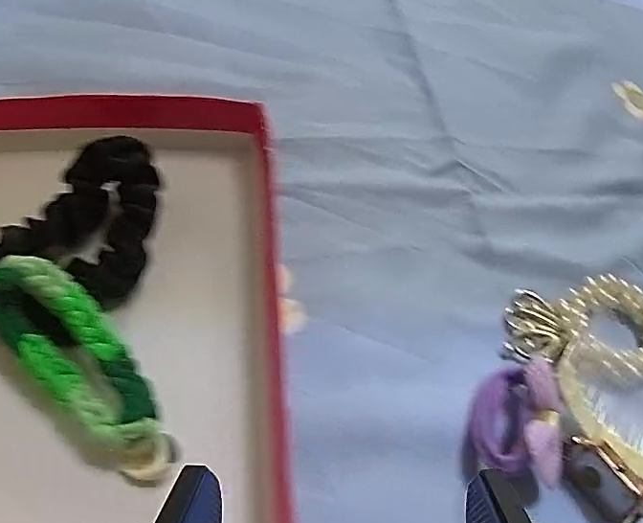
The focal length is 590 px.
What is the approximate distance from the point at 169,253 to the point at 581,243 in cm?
20.0

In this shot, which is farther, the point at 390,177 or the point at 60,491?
the point at 390,177

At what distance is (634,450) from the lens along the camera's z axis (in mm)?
209

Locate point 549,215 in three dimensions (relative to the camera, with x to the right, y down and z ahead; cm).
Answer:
(11.8, -2.6, 29.1)

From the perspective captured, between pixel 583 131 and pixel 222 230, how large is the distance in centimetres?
23.9

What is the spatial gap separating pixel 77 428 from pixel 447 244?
0.17 meters

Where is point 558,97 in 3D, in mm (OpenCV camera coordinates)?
(154, -112, 358)

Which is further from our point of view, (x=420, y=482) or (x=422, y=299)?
(x=422, y=299)

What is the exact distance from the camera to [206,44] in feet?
1.04

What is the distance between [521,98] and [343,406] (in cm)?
23.9

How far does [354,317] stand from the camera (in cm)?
23.2

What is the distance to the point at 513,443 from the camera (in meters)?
0.20

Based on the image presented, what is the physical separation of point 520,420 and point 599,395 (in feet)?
0.16

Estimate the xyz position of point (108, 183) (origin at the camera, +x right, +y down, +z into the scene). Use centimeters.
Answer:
(-8.6, -3.3, 22.8)

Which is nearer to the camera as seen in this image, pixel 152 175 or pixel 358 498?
pixel 358 498

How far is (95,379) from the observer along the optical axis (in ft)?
0.60

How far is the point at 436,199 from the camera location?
11.00 inches

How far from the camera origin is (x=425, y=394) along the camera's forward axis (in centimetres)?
21.6

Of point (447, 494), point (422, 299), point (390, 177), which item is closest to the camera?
point (447, 494)

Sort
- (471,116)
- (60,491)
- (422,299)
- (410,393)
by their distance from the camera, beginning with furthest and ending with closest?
(471,116), (422,299), (410,393), (60,491)

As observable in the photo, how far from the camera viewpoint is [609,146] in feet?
1.12

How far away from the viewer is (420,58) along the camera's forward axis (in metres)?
0.34

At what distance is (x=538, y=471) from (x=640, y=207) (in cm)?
20.2
